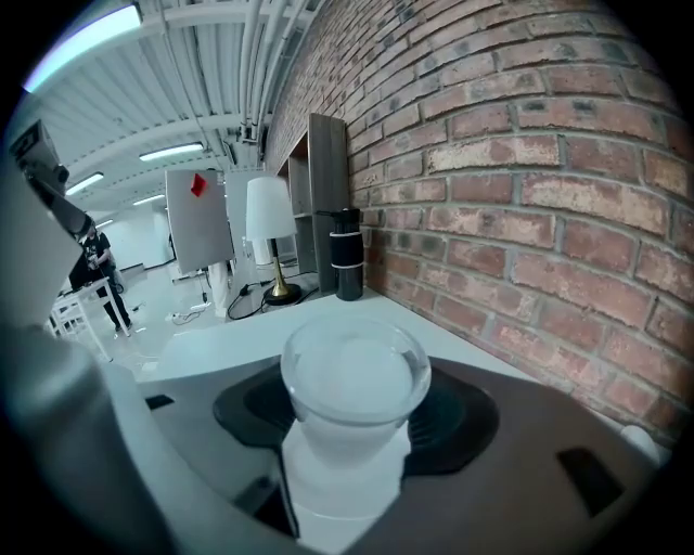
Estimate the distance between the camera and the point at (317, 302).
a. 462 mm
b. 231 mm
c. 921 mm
a
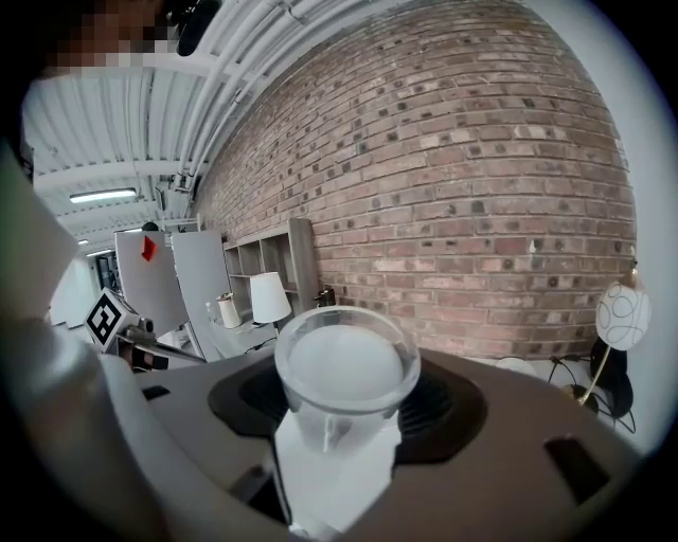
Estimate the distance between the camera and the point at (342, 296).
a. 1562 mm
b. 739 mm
b
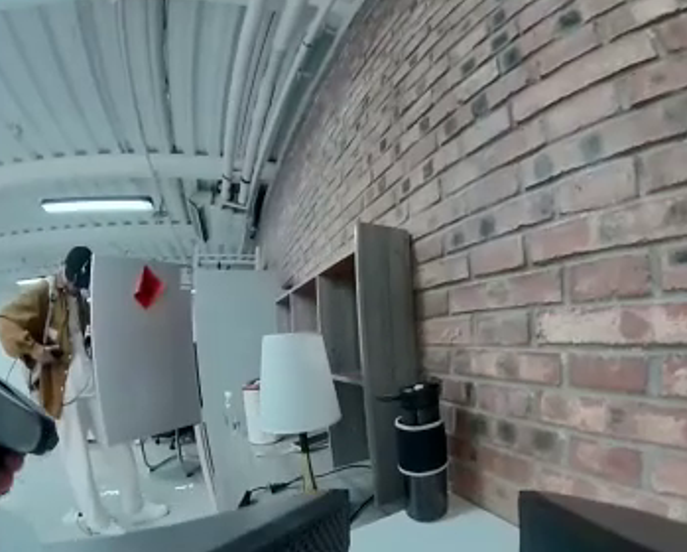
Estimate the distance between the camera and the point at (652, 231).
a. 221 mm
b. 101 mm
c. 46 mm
a
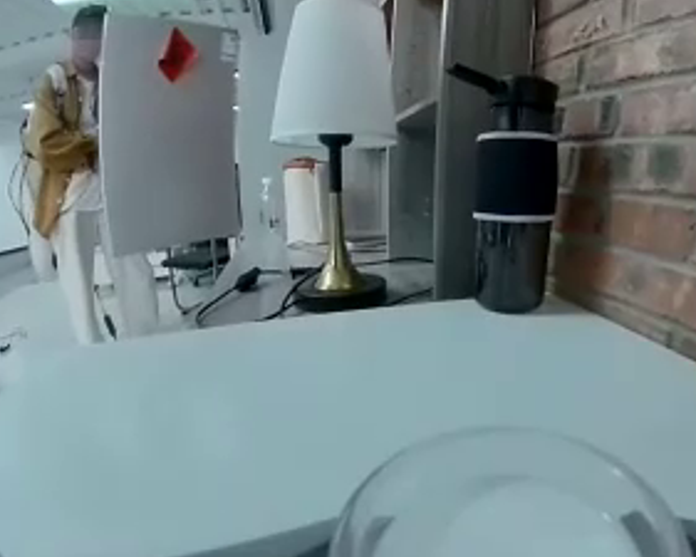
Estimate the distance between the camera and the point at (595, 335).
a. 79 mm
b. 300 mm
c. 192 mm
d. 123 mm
b
